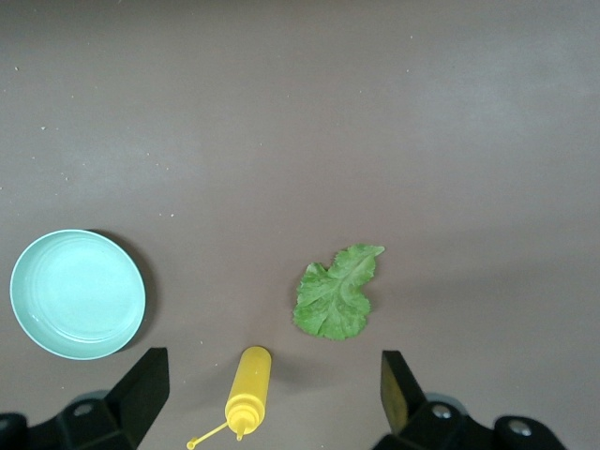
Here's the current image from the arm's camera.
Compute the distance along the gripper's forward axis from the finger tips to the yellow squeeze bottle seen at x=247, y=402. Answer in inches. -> The along-axis distance from the fingertips to the yellow squeeze bottle seen at x=247, y=402 works out to 10 in.
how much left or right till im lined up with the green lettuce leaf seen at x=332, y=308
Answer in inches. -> The sideways correction needed to align the end effector with the green lettuce leaf seen at x=332, y=308 is 2 in right.
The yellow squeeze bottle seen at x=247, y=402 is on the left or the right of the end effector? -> Relative to the end effector, the yellow squeeze bottle seen at x=247, y=402 falls on the left.
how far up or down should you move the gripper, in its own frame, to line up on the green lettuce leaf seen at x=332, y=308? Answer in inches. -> The gripper's vertical error to the green lettuce leaf seen at x=332, y=308, expressed in its own frame, is 4 in down.
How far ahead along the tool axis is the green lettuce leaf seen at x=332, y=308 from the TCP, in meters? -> To be level with the green lettuce leaf seen at x=332, y=308, the gripper must still advance 0.37 m.
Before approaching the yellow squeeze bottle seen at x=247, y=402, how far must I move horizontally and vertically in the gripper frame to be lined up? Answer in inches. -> The sideways and vertical offset from the gripper's axis to the yellow squeeze bottle seen at x=247, y=402 is 2 in left and 7 in down.
